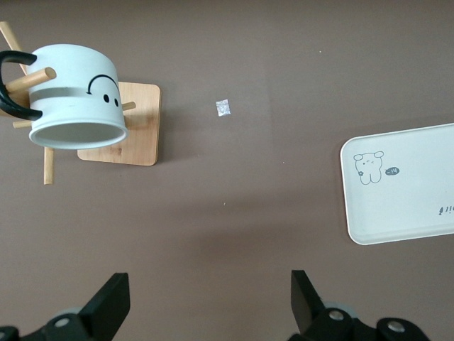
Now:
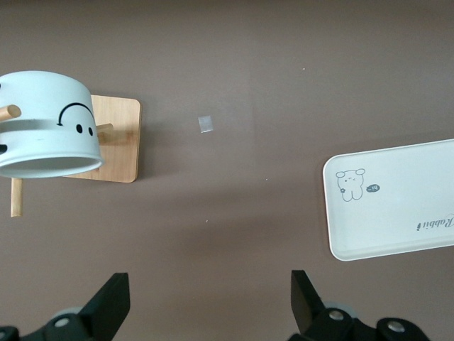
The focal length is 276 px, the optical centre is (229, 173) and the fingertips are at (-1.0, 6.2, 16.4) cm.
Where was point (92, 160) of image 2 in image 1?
[118, 130]
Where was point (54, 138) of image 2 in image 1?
[84, 105]
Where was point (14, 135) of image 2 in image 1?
[49, 101]
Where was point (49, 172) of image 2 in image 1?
[77, 144]
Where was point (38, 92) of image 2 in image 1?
[70, 63]
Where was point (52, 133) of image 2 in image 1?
[82, 100]
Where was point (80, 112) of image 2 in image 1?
[107, 83]
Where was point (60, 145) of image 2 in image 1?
[89, 111]
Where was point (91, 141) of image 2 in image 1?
[117, 111]
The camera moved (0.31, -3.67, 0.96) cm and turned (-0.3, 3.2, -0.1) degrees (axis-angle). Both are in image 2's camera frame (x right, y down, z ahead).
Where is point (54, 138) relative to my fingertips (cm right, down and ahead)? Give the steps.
Same point in image 1: (84, 105)
Lens distortion: small
Without the rotation = (84, 105) rotated by (0.3, -3.2, 0.1) degrees = (64, 101)
Parallax in y = 101 - 138 = -37 px
Pixels from centre = 101 - 173 = -72 px
Depth = (focal length · move down - pixels from centre · move ahead) / parallax = (276 · (-3.67) - (-72) · 0.96) / (-37) = (-1012.92 - (-69.12)) / (-37) = -943.8 / (-37) = 25.5 cm
Right of the camera = (x - centre x) · depth / focal length = (54 - 229) · 25.5 / 276 = -16.2 cm
Down from the camera = (y - centre y) · depth / focal length = (138 - 173) · 25.5 / 276 = -3.2 cm
From the fingertips = (right, down, depth) - fingertips = (-16.2, -3.2, 25.5) - (-1.0, 6.2, 16.4) = (-15.2, -9.4, 9.1) cm
If I closed now, would that point be between the fingertips? no
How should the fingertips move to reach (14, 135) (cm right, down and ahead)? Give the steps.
Same point in image 1: (49, 101)
Lens distortion: small
Without the rotation = (49, 101) rotated by (0.3, -3.2, 0.1) degrees = (26, 96)
Parallax in y = 96 - 135 = -39 px
Pixels from centre = 96 - 173 = -77 px
Depth = (focal length · move down - pixels from centre · move ahead) / parallax = (276 · (-3.67) - (-77) · 0.96) / (-39) = (-1012.92 - (-73.92)) / (-39) = -939 / (-39) = 24.1 cm
Right of the camera ≈ -19.0 cm
Down from the camera ≈ -3.4 cm
From the fingertips = (right, down, depth) - fingertips = (-19.0, -3.4, 24.1) - (-1.0, 6.2, 16.4) = (-18.0, -9.6, 7.7) cm
If I closed now, would that point be between the fingertips? no
